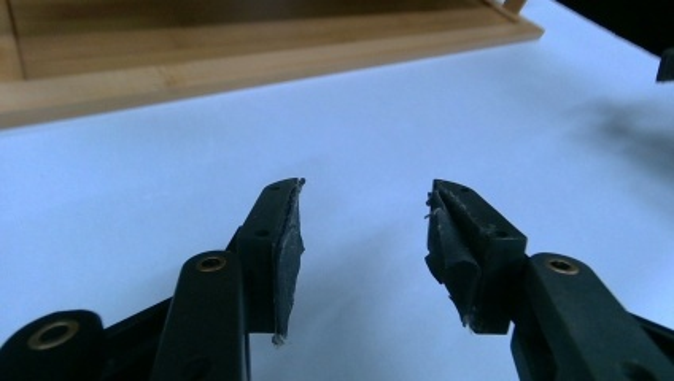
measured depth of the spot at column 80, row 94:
164 millimeters
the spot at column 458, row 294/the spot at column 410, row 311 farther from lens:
The spot at column 410, row 311
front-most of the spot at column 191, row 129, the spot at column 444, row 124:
The spot at column 191, row 129
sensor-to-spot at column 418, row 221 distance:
172 millimeters
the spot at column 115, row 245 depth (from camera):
130 millimeters
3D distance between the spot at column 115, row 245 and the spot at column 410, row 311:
119 millimeters
